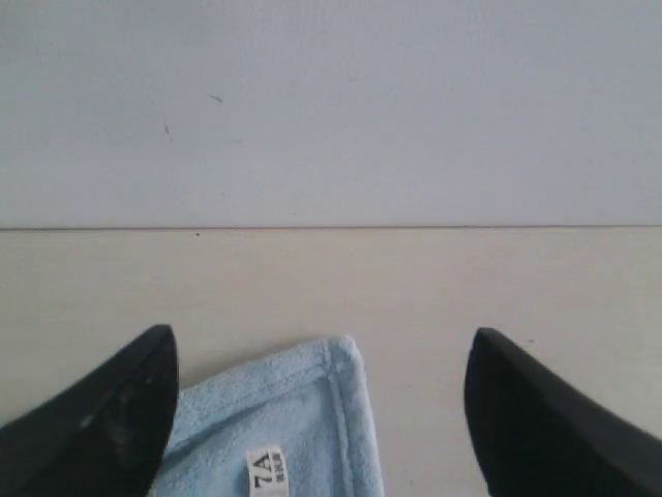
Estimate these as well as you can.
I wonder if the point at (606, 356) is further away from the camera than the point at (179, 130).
yes
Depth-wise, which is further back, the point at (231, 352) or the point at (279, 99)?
the point at (231, 352)
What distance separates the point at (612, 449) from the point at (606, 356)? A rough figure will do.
290 mm
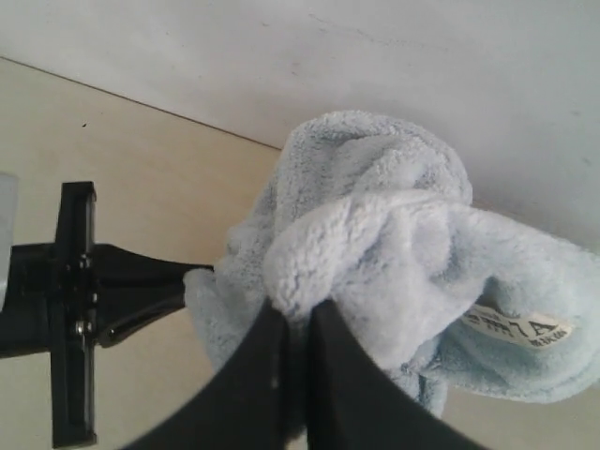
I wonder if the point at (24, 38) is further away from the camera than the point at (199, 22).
yes
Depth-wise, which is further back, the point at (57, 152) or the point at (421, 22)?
the point at (57, 152)
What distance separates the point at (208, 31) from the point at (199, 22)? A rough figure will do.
7 mm
